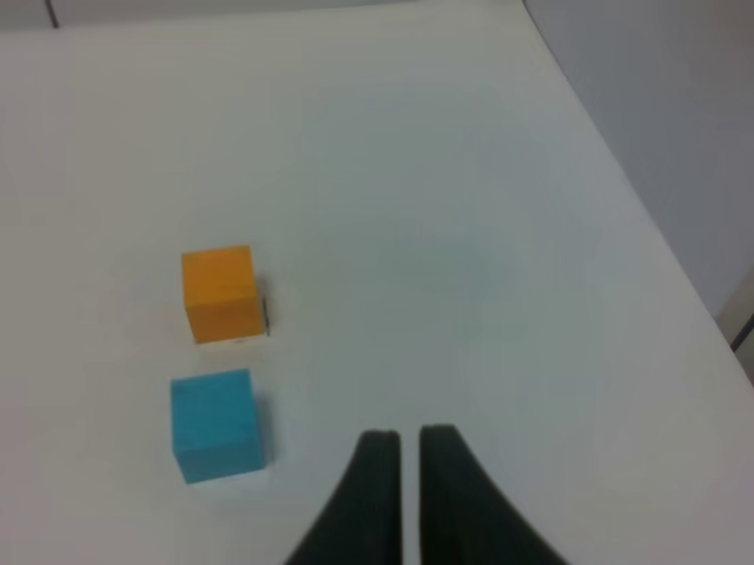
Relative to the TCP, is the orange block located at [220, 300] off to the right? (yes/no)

No.

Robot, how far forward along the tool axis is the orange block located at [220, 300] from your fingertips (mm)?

Counting only the direction the gripper points, the orange block located at [220, 300] is ahead of the jaw tips by 278 millimetres.

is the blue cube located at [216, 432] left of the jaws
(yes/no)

Yes.

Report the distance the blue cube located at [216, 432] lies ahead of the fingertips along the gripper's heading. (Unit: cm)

Counting only the direction the gripper points, the blue cube located at [216, 432] is ahead of the jaw tips by 20.6 centimetres.

